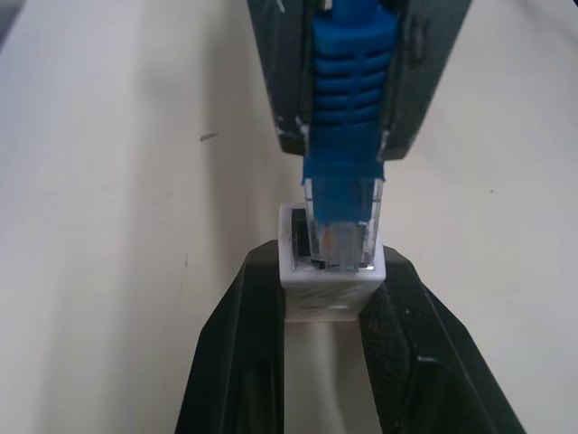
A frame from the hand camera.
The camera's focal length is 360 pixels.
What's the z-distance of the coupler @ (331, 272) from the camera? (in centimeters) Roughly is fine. 7
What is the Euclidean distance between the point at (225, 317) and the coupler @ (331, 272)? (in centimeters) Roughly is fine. 2
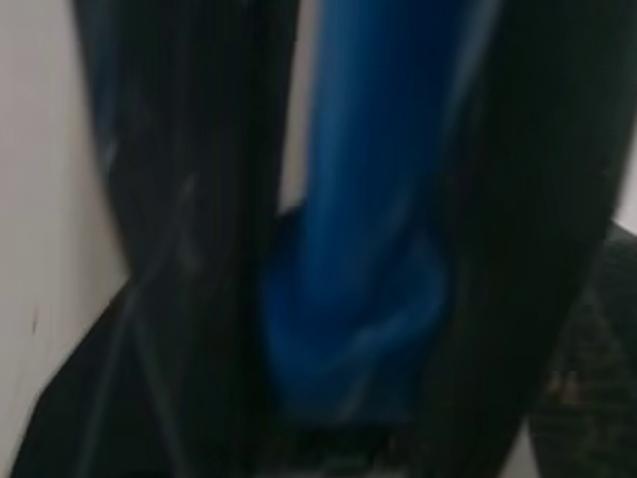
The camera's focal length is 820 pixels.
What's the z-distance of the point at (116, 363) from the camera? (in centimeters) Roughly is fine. 7
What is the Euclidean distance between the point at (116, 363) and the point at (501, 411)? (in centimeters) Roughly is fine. 3
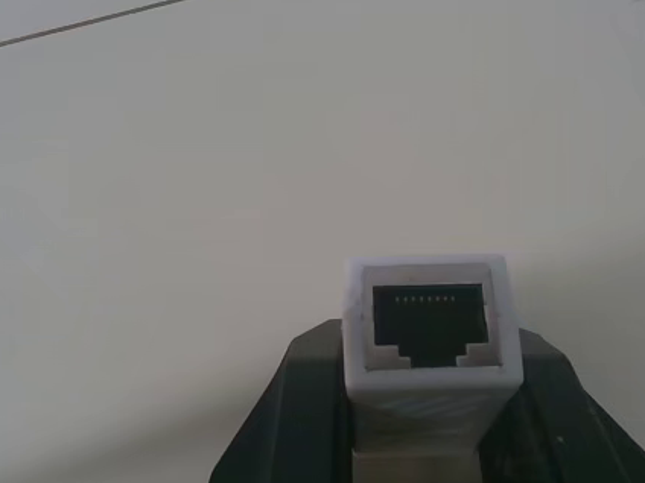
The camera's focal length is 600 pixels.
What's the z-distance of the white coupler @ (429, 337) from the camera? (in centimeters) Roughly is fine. 7
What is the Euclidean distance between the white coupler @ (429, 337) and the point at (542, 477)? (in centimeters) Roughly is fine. 2
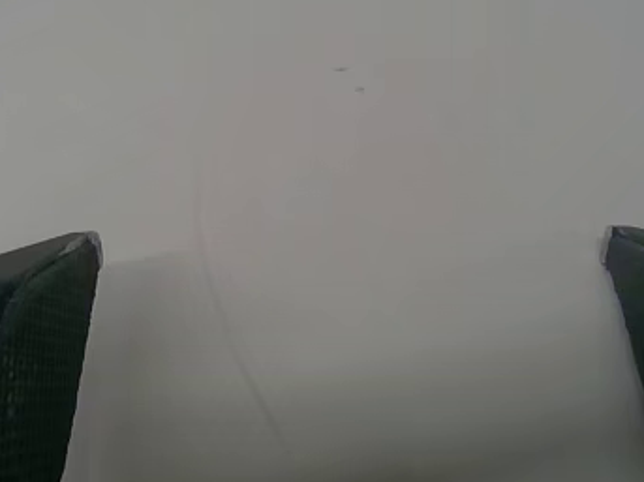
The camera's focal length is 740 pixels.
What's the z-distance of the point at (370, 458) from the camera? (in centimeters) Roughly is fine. 9
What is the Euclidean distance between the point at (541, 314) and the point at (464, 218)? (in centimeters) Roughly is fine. 2
